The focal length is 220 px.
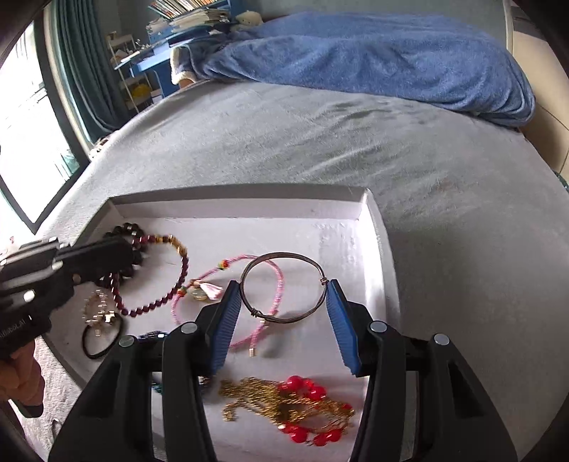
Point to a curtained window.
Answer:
(32, 117)

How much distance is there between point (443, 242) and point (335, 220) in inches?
4.23

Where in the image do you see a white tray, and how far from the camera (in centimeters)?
(377, 249), 13.1 centimeters

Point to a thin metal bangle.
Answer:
[285,256]

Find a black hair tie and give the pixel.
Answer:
[103, 341]

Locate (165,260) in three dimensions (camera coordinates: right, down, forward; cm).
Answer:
(-10.6, 2.5, 18.0)

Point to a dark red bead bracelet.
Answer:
(153, 306)

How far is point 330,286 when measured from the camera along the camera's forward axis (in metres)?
0.11

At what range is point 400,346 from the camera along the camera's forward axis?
6.3 cm

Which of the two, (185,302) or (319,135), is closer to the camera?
(185,302)

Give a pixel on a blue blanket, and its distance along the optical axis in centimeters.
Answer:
(373, 60), 47.1 centimeters

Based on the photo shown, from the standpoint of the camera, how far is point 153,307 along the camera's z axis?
0.490ft

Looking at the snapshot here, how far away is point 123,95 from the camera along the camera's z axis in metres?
1.28

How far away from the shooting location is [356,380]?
0.339 feet

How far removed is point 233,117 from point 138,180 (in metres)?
0.23

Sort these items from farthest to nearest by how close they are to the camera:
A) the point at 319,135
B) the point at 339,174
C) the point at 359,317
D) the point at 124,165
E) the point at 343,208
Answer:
the point at 124,165, the point at 319,135, the point at 339,174, the point at 343,208, the point at 359,317

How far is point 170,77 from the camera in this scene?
1.29m

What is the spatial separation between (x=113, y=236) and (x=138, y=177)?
0.482 ft

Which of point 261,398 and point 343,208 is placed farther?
point 343,208

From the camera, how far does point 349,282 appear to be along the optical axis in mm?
147

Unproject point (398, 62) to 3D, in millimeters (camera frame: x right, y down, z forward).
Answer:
(361, -532, 449)

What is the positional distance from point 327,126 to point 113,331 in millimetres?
385

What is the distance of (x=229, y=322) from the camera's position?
0.10 metres
